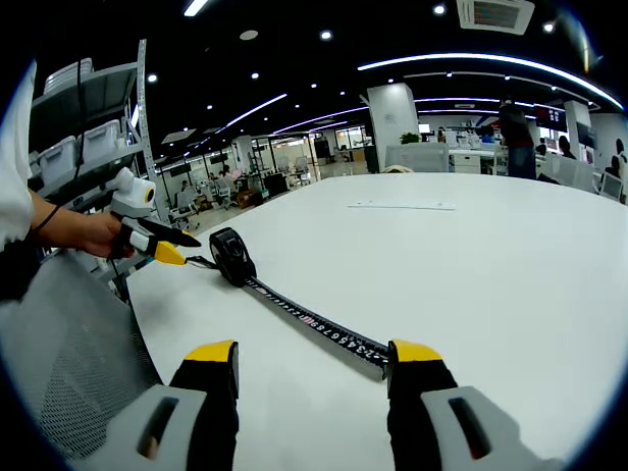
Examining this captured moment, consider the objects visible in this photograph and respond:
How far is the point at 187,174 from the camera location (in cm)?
509.4

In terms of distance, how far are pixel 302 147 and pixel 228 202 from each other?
2416mm

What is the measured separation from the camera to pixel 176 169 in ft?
16.382

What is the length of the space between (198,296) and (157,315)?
0.086m

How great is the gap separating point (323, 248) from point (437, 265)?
20.3 centimetres

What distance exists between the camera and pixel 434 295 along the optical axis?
0.215 meters

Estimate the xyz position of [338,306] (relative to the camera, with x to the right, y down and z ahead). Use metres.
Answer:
(0.029, 0.082, 0.240)

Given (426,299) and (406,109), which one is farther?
(406,109)

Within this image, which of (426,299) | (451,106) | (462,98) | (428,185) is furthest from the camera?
(451,106)

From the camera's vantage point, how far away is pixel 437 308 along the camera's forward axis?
19.6 cm

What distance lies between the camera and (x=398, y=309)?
0.213m

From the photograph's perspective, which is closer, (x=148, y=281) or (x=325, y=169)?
(x=148, y=281)

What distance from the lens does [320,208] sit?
2.168ft

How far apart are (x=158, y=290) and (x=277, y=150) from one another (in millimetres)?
5729

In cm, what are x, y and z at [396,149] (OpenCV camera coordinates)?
(53.3, -56.5, 125.9)

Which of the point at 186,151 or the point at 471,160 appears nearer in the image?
the point at 471,160

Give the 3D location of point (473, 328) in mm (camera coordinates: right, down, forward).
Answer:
(156, 90, 153)

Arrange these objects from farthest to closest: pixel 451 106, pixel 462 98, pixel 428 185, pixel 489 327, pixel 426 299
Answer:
1. pixel 451 106
2. pixel 462 98
3. pixel 428 185
4. pixel 426 299
5. pixel 489 327

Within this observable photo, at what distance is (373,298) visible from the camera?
240 millimetres

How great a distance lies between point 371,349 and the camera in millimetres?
161

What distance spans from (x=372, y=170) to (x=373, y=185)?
4.879m

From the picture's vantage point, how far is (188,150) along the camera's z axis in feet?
16.588

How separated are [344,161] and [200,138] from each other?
409.6 centimetres
